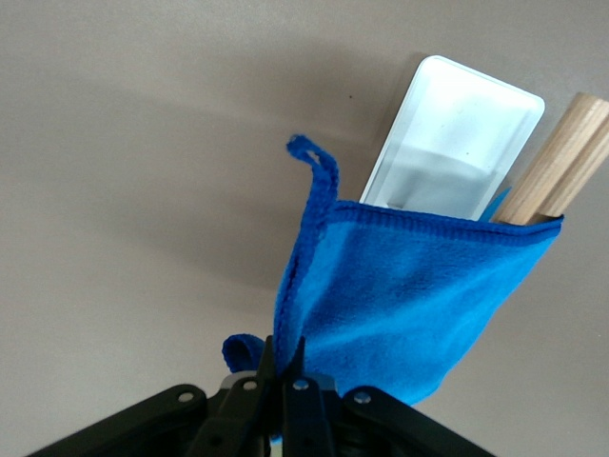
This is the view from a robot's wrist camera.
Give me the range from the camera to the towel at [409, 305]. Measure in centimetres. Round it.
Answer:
17 cm
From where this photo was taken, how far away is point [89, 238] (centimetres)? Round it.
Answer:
32 cm
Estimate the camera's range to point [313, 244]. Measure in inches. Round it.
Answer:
5 in
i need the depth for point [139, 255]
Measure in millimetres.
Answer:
332 mm
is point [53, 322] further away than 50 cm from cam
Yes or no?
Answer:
No
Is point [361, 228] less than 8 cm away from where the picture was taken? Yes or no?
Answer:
No
